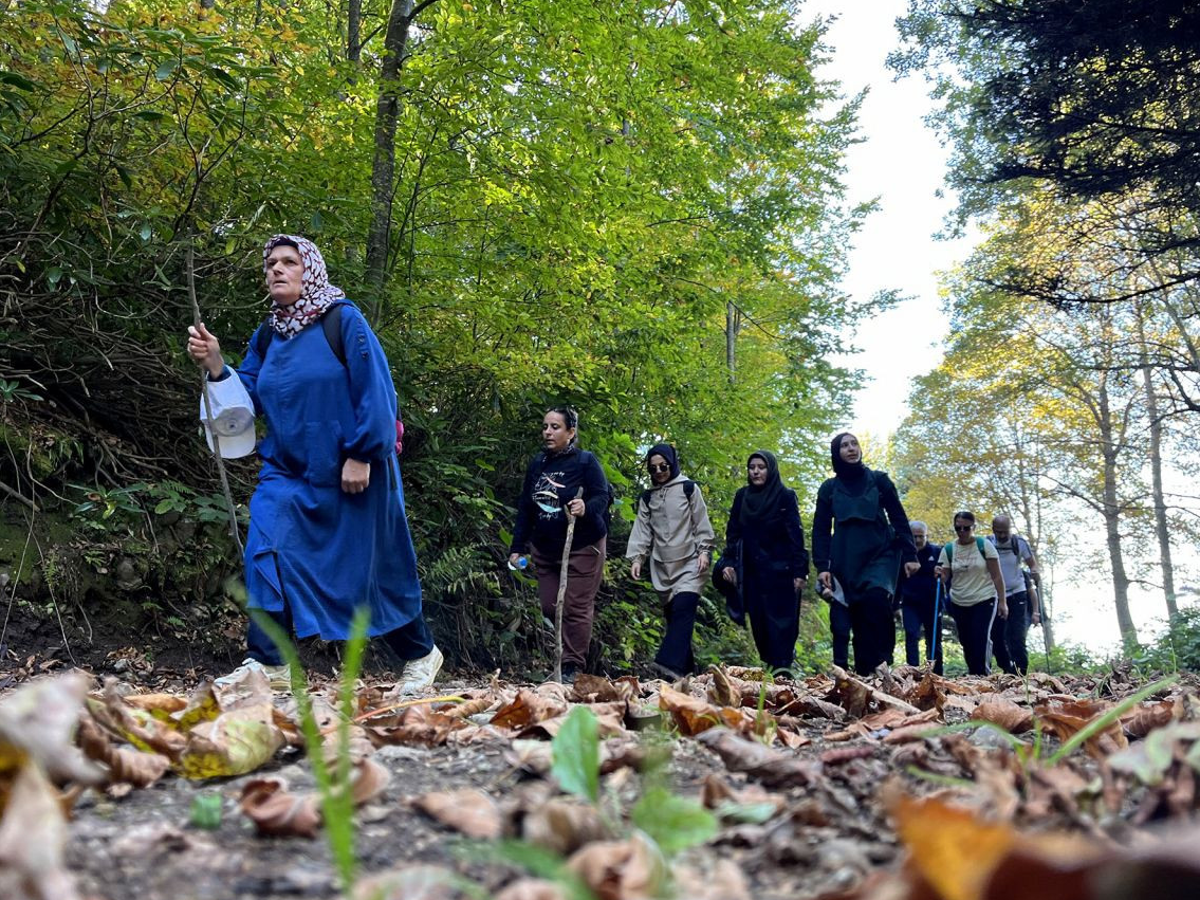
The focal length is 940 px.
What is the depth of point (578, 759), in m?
1.447
